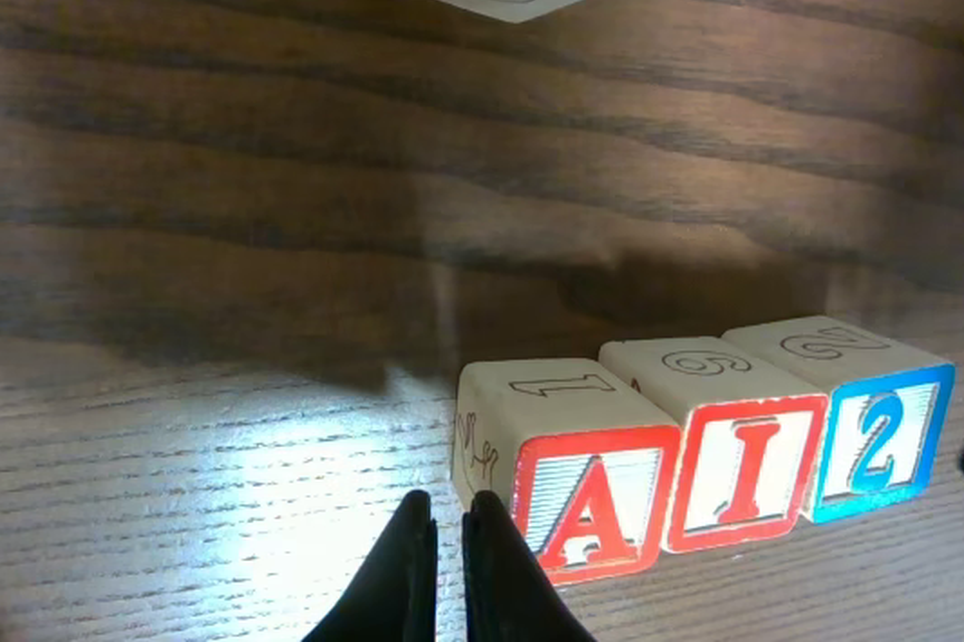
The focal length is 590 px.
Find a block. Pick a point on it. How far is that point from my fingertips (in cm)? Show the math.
Where the fingertips would meet: at (439, 525), depth ≈ 9.5 cm
Block: at (888, 382), depth ≈ 10.6 cm
Ahead = object depth - fingertip depth = 10.6 - 9.5 = 1.1 cm
Right of the fingertips ≈ 8.1 cm
Down from the fingertips ≈ -2.2 cm
Total distance = sqrt(ahead^2 + right^2 + down^2) = sqrt(1.1^2 + 8.1^2 + (-2.2)^2) = 8.5 cm
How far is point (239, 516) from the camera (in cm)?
11.1
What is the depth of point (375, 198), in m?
0.100
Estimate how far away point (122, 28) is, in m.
0.083
